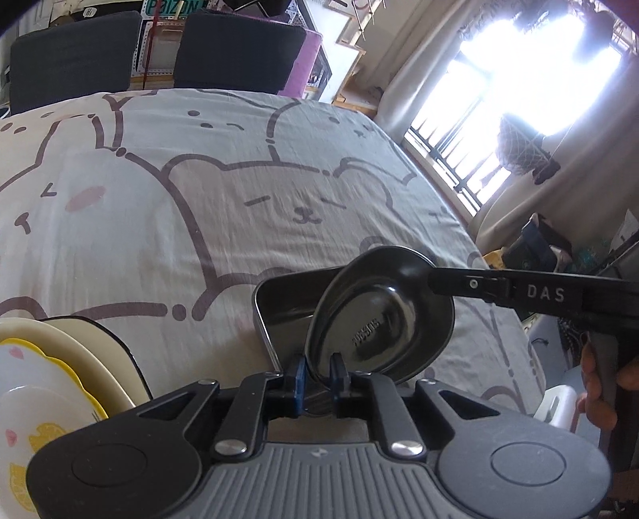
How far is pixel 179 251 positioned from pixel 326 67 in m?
2.272

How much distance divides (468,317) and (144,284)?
0.387 meters

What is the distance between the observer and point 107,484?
3.9cm

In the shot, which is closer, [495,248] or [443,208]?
[443,208]

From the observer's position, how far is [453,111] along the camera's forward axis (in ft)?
7.144

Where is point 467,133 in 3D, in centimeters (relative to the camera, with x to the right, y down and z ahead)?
(133.0, -141.2, 215.6)

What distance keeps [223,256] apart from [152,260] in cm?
6.7

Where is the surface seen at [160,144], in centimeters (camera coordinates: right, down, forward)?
(-20.3, -19.0, 31.3)

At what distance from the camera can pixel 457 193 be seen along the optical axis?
229.3 cm

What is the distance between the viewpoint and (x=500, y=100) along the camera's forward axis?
5.727ft

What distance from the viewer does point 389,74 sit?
7.582ft

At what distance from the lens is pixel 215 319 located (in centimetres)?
23.7

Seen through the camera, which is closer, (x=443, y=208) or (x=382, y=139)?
(x=443, y=208)

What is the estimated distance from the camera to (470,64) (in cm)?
180.7

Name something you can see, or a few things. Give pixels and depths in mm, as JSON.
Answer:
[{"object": "black bowl", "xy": [383, 315], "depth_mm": 207}]

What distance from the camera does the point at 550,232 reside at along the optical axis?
4.573ft

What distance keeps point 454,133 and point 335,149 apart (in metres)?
2.482

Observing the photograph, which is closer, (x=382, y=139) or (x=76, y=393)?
(x=76, y=393)
